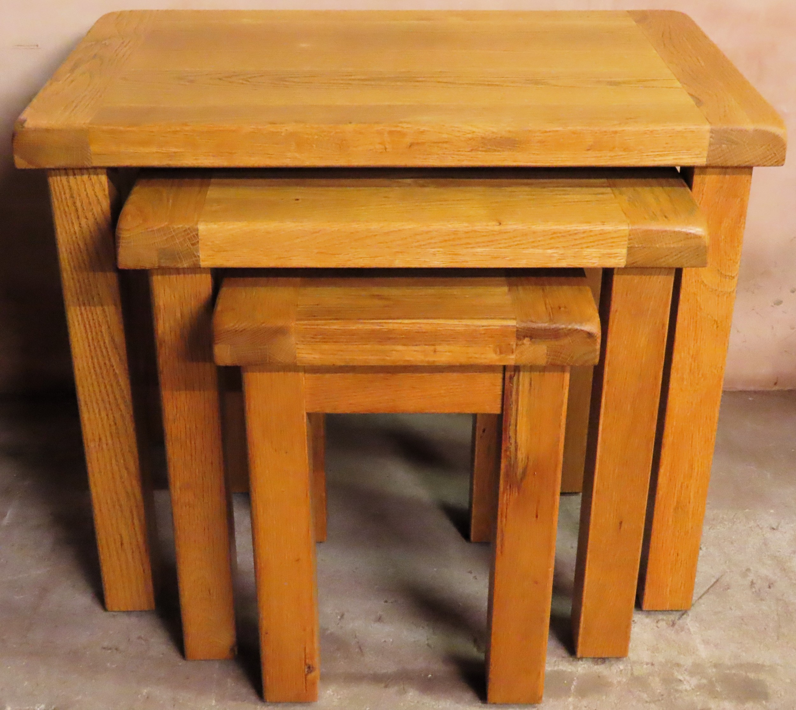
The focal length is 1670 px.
Question: Let me know whether the table leg at column 693, row 394 exceeds 0.08 meters in width. Yes or no?
Answer: No

Question: Next: overall length of the table leg at column 693, row 394. Round it. Tell me briefly.
Answer: 0.4 meters, roughly.

